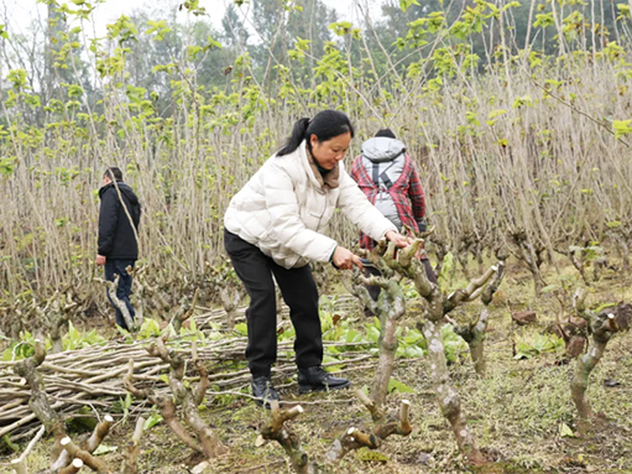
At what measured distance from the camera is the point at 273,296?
2.97 meters

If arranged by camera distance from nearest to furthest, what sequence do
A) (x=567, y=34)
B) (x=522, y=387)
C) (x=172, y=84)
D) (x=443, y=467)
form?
(x=443, y=467) < (x=522, y=387) < (x=567, y=34) < (x=172, y=84)

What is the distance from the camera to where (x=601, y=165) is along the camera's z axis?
549 cm

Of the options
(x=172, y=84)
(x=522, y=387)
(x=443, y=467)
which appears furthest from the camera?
(x=172, y=84)

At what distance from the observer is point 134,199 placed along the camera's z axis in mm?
5936

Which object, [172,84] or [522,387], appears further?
[172,84]

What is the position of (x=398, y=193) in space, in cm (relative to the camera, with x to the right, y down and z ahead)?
(59, -31, 453)

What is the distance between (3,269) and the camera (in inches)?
286

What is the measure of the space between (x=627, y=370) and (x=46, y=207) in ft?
18.7

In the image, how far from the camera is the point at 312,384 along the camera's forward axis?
3.16 meters

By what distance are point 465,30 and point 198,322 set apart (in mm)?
2935

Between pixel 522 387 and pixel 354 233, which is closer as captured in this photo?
pixel 522 387

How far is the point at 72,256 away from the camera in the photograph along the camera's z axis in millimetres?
6570

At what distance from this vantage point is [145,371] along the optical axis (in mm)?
3159

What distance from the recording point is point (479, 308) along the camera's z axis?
4.95 metres

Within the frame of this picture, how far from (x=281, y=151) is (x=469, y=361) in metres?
1.42

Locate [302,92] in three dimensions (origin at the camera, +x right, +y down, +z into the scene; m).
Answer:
(-0.15, -1.56, 6.82)

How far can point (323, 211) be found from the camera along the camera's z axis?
2.96 m

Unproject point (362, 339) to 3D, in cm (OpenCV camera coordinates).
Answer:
(29, 63, 388)

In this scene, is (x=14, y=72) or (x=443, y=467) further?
(x=14, y=72)

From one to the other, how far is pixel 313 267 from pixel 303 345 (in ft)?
11.4

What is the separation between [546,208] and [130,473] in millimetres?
5617

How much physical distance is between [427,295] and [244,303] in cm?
460
